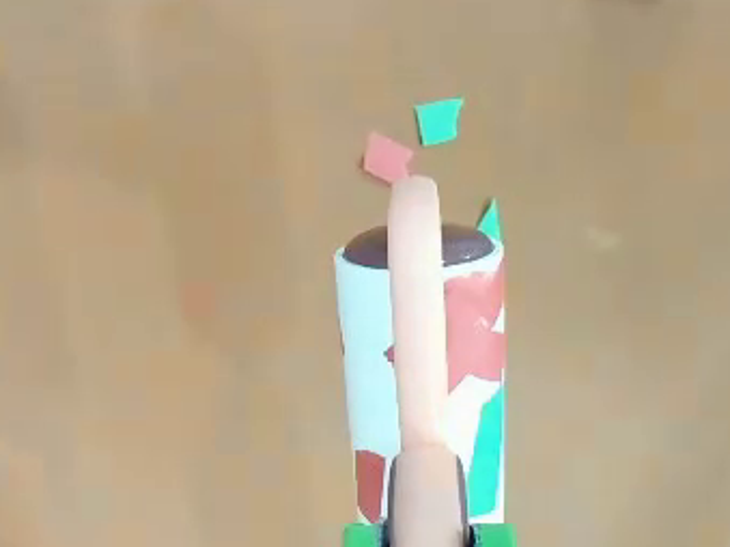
Need depth of the roller at (423, 375) from the camera. Use cm. Roughly is fine. Answer: 15 centimetres.
How far into the scene is point (190, 240), counting from the camera? Use cm. Roughly is fine. Answer: 30 centimetres.
Depth check: which is nearer the camera, point (222, 117) or point (636, 507)? Answer: Point (222, 117).
Depth estimate for point (612, 502), please. Use cm. Roughly is fine. Answer: 52 centimetres.
which one is more distant point (1, 194) or point (423, 143) Answer: Point (423, 143).
How far away from the viewer does point (69, 306) sit? Use cm. Roughly is fine. Answer: 28 centimetres.
